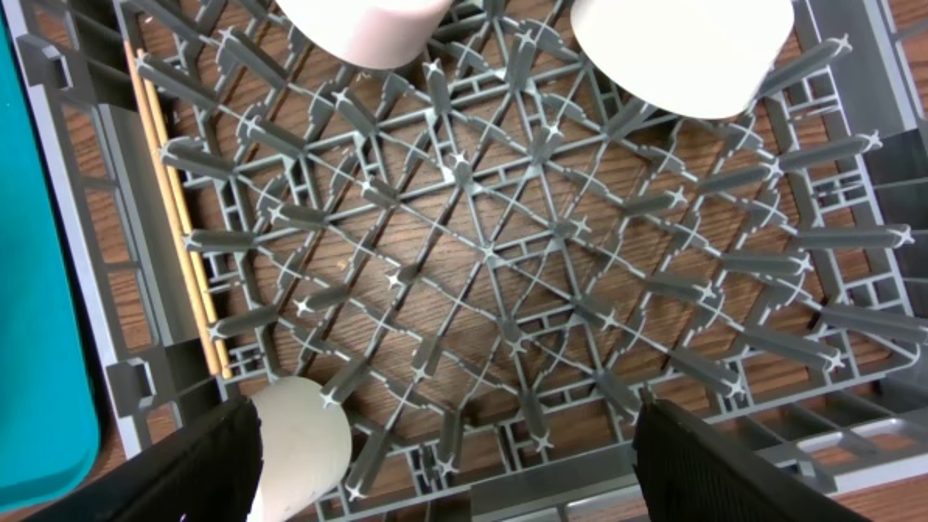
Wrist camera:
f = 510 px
Input: Imagine someone sliding the wooden chopstick at column 215, row 365 over to the grey dish rack at column 844, row 87. Right or left, in the image?
Output: right
Input: To land on the wooden chopstick at column 215, row 365, should the grey dish rack at column 844, row 87 move up or down on screen?
Output: down
